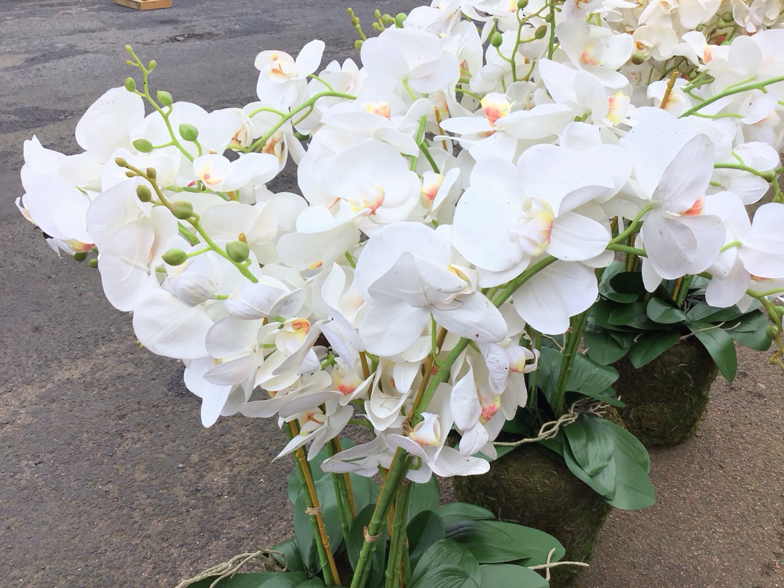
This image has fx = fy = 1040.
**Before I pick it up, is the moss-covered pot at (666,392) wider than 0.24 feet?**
yes

